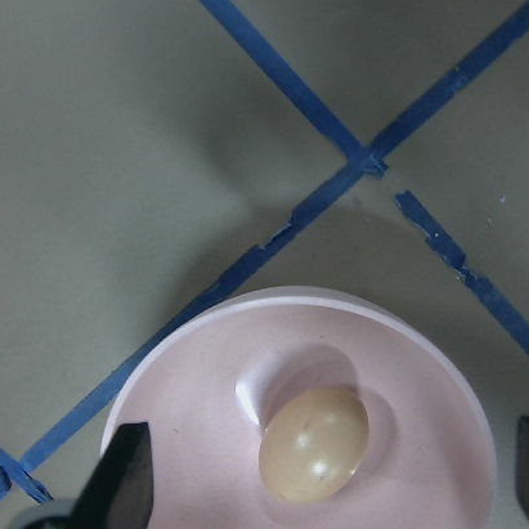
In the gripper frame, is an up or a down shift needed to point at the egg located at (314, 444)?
down
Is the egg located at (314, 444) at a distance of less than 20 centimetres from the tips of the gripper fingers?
yes
